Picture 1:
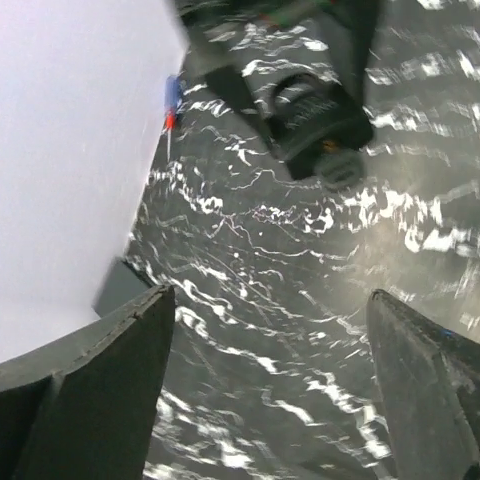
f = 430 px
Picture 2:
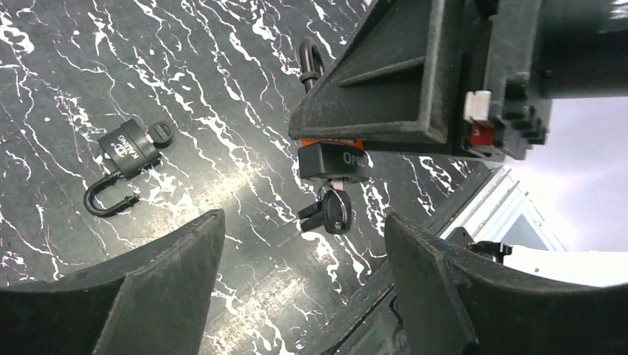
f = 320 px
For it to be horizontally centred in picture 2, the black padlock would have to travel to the right.
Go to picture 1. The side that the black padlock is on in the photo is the right.
